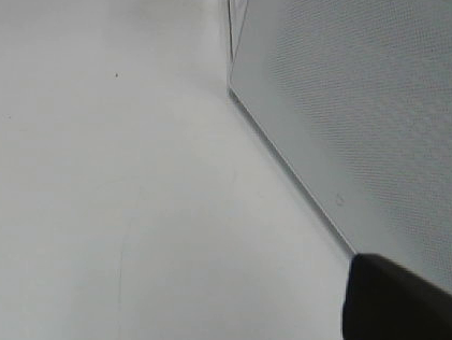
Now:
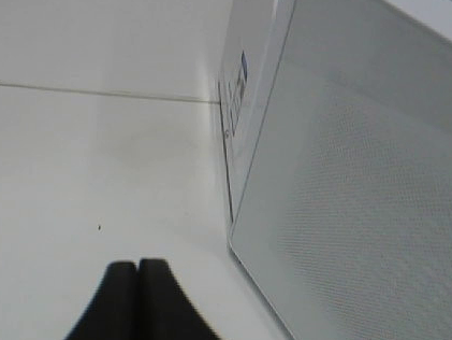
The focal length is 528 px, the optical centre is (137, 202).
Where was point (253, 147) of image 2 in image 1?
out of view
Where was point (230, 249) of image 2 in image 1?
[230, 90]
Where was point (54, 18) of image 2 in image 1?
out of view
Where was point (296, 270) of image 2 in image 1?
[281, 91]
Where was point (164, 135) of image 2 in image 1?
[174, 0]
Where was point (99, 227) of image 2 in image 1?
[116, 75]
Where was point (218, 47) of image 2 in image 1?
out of view
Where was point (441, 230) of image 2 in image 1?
[385, 21]
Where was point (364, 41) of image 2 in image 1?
out of view
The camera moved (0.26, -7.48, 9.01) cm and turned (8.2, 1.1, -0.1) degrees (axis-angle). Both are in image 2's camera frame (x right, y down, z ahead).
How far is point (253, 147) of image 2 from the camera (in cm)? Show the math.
Match in image 1: out of view, so can't triangulate
Estimated depth ≈ 38.0 cm
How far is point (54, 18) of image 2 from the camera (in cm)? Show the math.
Match in image 1: out of view, so can't triangulate
Estimated depth ≈ 74.3 cm
